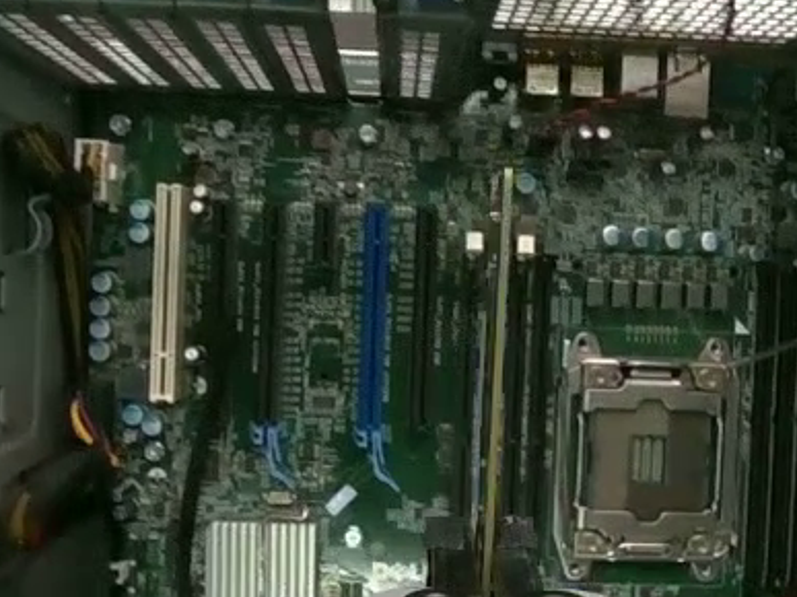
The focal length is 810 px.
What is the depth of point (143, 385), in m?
0.327
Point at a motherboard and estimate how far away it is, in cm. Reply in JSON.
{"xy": [542, 315], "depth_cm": 33.6}
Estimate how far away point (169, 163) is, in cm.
33.1
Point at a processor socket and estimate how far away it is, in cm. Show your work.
Location: (647, 429)
Endpoints: (644, 560), (649, 358)
Span in the image = √((649 - 644)² + (560 - 358)²) = 202 px
Real span ≈ 8.4 cm
Depth = focal length · real span / span in the image = 810 · 8.4 / 202 = 33.7 cm
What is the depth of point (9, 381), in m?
0.281
